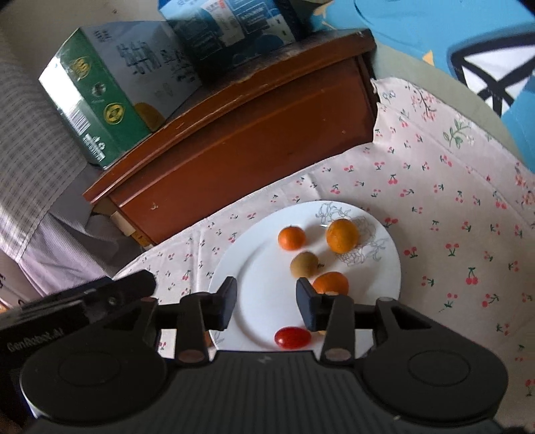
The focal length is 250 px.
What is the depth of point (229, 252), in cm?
30.6
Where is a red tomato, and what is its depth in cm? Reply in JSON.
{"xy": [293, 338], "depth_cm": 19.0}
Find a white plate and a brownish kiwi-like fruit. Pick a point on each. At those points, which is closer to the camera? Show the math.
White plate: at (241, 267), depth ≈ 28.9 cm
Brownish kiwi-like fruit: at (304, 264), depth ≈ 22.9 cm
Depths: 22.9 < 28.9
Answer: brownish kiwi-like fruit
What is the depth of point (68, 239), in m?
0.461
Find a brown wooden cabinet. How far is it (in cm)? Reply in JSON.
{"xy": [254, 134], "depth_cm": 32.3}
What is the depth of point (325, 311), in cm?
9.3
